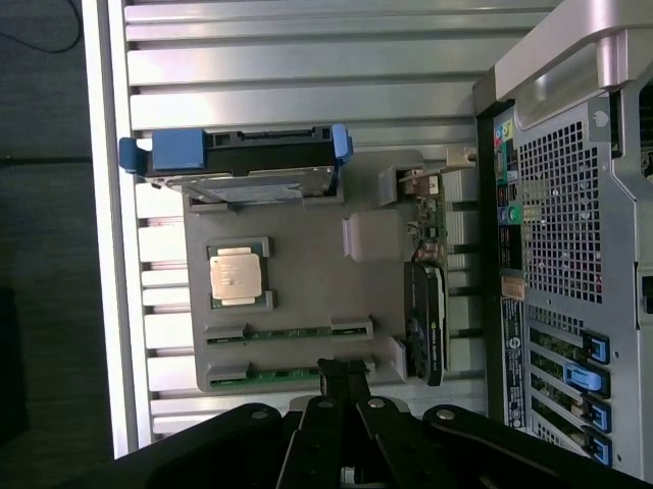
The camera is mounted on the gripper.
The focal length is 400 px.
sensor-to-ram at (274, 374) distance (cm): 35
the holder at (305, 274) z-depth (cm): 36
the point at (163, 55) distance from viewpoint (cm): 36
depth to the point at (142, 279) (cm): 37
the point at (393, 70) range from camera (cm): 37
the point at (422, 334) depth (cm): 30
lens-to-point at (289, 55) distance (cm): 36
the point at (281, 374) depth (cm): 35
